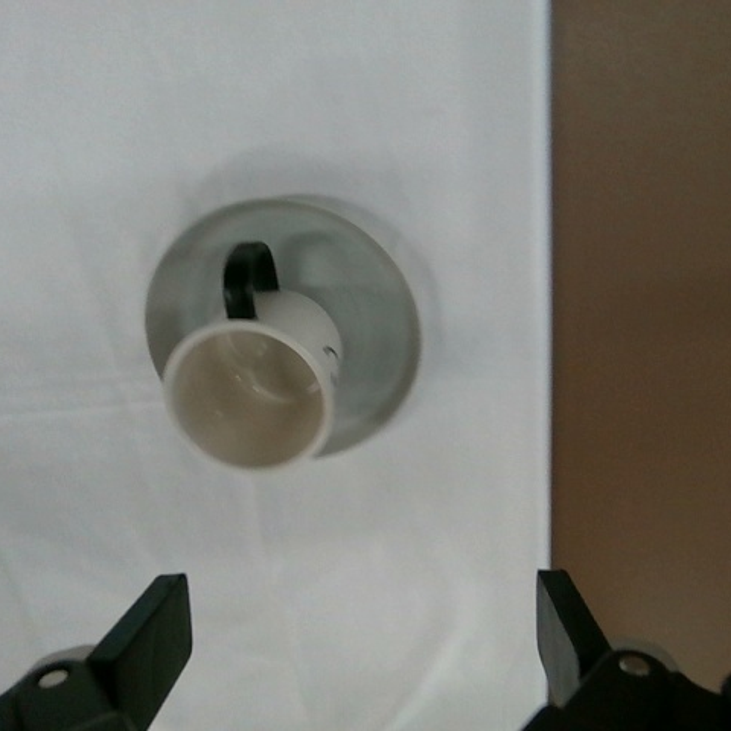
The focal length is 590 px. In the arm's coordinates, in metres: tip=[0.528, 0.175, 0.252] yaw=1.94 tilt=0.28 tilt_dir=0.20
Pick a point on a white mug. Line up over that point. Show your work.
White mug: at (252, 379)
Spot straight below the gripper: (400, 314)
Gap right in the image: about -0.103 m
Gap up in the image: about -0.044 m
Image right, in the arm's axes = (cos(yaw), sin(yaw)) = (cos(1.94), sin(1.94)) = (-0.361, 0.933)
Image up, in the arm's axes = (-sin(yaw), cos(yaw)) = (-0.933, -0.361)
Move = gap right * image right + gap up * image up = -0.103 * (-0.361, 0.933) + (-0.044) * (-0.933, -0.361) = (0.078, -0.080) m
Goal = tip + move = (0.528, 0.175) + (0.078, -0.080) = (0.606, 0.095) m
Distance to move = sqrt(0.078^2 + (-0.080)^2) = 0.112 m
Lined up already (within 0.02 m)? 0.112 >= 0.02, so no
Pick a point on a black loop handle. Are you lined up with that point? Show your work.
Black loop handle: at (248, 273)
Spot straight below the gripper: (400, 314)
Gap right in the image: about -0.079 m
Gap up in the image: about 0.045 m
Image right, in the arm's axes = (cos(yaw), sin(yaw)) = (cos(1.94), sin(1.94)) = (-0.361, 0.933)
Image up, in the arm's axes = (-sin(yaw), cos(yaw)) = (-0.933, -0.361)
Move = gap right * image right + gap up * image up = -0.079 * (-0.361, 0.933) + 0.045 * (-0.933, -0.361) = (-0.013, -0.090) m
Goal = tip + move = (0.528, 0.175) + (-0.013, -0.090) = (0.515, 0.085) m
Distance to move = sqrt((-0.013)^2 + (-0.090)^2) = 0.091 m
Lined up (within 0.02 m)? 0.091 >= 0.02, so no
